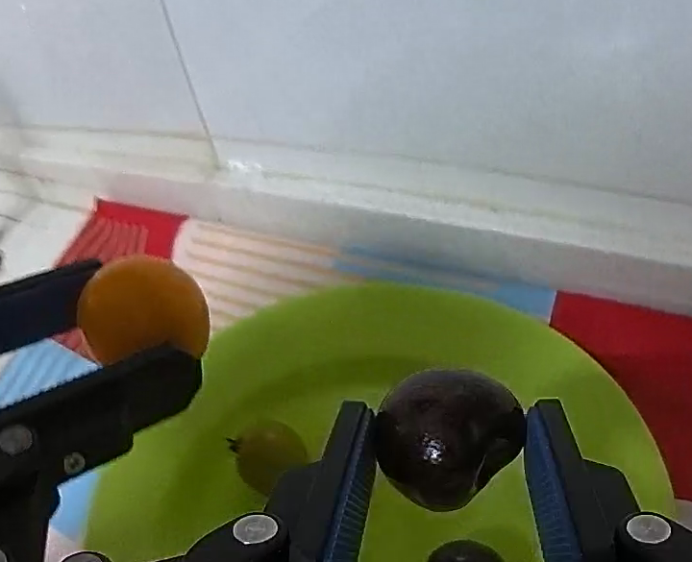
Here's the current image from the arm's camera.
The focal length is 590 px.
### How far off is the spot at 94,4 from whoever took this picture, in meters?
0.268 m.

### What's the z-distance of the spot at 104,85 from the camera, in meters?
I'd estimate 0.313 m.

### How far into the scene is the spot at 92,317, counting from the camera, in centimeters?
About 14.1 cm from the camera.

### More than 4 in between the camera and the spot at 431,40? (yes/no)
Yes.

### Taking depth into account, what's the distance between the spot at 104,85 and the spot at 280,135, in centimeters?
Somewhere around 12.3 cm.

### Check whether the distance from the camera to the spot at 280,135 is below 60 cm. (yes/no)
Yes.

